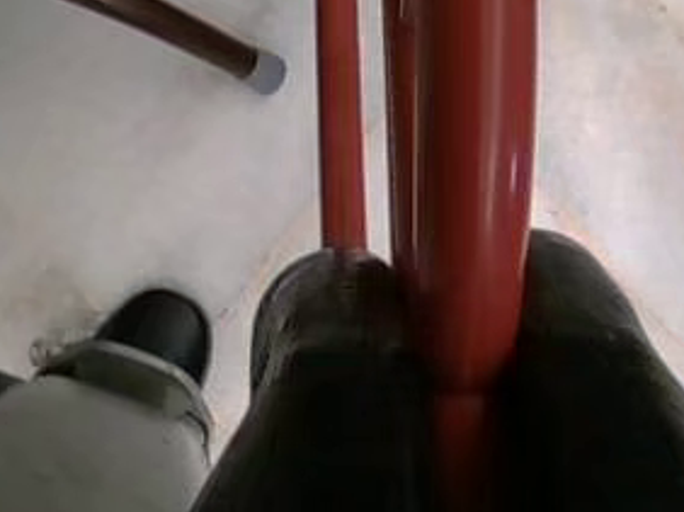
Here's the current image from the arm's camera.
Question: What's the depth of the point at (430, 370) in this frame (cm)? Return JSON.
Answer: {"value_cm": 7.1}

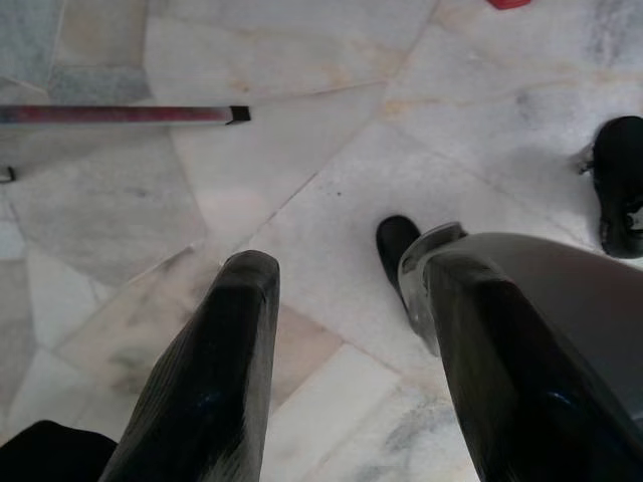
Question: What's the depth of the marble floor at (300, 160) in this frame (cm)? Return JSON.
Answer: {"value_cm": 61.5}

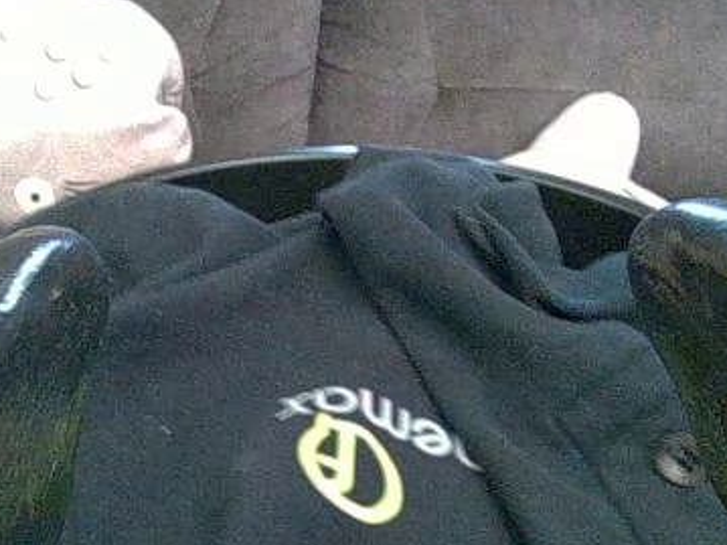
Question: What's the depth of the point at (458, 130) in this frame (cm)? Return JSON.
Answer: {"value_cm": 100.3}

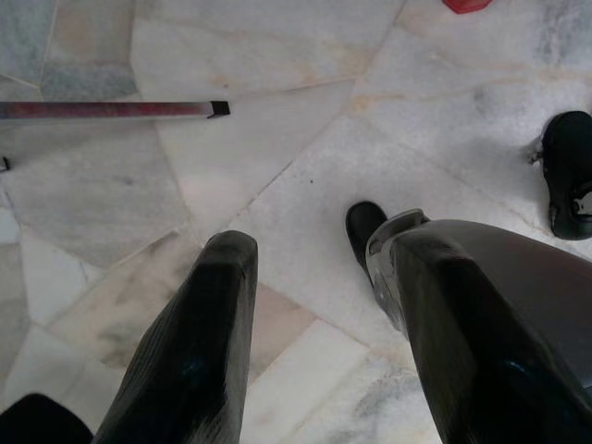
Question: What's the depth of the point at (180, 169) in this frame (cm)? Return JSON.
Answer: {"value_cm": 63.2}

